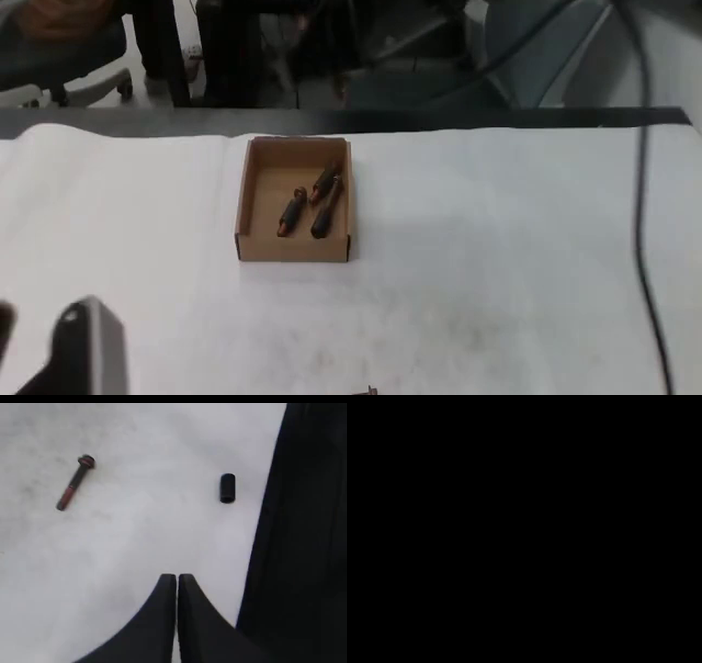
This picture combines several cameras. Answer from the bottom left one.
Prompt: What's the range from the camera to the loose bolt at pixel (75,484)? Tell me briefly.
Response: In camera coordinates, the loose bolt at pixel (75,484) has a depth of 30.5 cm.

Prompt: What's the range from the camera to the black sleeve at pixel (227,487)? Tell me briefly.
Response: In camera coordinates, the black sleeve at pixel (227,487) has a depth of 31.2 cm.

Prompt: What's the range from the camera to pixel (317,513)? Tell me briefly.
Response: In camera coordinates, pixel (317,513) has a depth of 31.6 cm.

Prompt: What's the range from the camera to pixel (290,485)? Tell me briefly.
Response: In camera coordinates, pixel (290,485) has a depth of 33.3 cm.

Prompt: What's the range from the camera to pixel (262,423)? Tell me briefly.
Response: In camera coordinates, pixel (262,423) has a depth of 38.6 cm.

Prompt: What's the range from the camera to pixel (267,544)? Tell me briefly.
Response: In camera coordinates, pixel (267,544) has a depth of 29.5 cm.

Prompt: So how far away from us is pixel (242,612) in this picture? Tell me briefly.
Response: The range from the camera to pixel (242,612) is 26.1 cm.

